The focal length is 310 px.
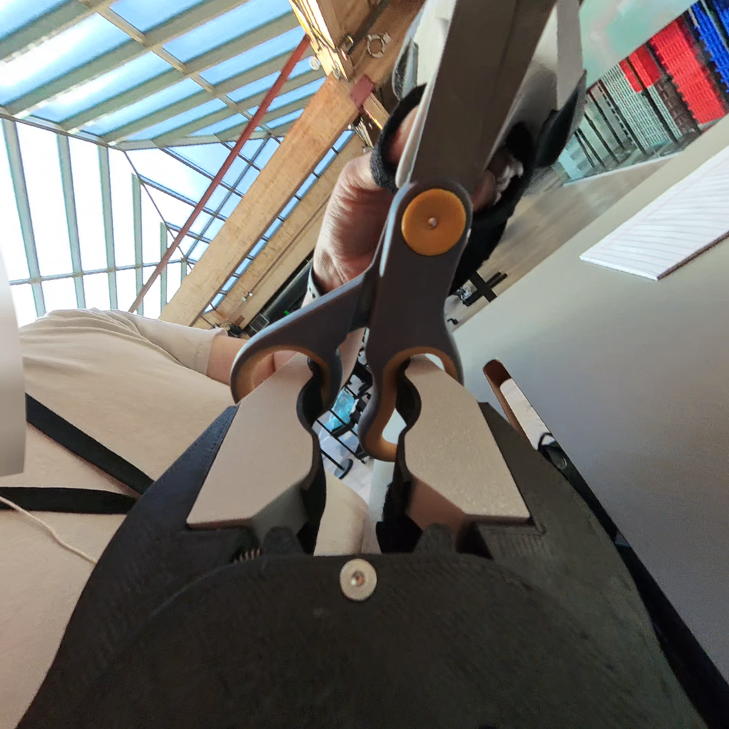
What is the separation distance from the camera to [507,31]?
0.236ft

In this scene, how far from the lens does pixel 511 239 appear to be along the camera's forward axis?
453.6 cm

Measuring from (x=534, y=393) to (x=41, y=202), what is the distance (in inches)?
296.39

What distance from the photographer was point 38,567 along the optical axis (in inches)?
6.90

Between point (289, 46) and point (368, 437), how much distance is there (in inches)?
277.62

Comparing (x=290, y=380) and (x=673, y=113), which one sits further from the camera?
(x=673, y=113)

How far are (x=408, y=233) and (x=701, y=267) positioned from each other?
0.26m

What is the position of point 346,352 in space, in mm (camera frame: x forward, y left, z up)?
(291, 18, 11)

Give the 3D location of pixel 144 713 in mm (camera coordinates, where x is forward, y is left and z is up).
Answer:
(38, 27, -43)

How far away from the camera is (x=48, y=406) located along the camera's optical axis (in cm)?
24.0

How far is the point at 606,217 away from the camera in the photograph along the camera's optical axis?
0.38 meters

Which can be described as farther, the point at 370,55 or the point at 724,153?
the point at 370,55

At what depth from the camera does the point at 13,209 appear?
471.3cm

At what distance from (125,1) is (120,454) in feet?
18.68

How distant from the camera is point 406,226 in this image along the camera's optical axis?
9.3 centimetres

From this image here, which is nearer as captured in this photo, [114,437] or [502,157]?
[502,157]

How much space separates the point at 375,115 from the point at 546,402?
18.182 feet

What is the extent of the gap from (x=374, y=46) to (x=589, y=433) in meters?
5.81

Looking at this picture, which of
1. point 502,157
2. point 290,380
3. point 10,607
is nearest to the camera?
point 290,380

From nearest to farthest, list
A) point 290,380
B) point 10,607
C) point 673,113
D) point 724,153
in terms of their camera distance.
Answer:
point 290,380
point 10,607
point 724,153
point 673,113

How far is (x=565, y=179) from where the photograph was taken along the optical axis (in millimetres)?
4614

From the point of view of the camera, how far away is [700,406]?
6.06 inches

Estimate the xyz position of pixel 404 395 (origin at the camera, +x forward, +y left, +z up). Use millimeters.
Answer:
(105, -13, -11)
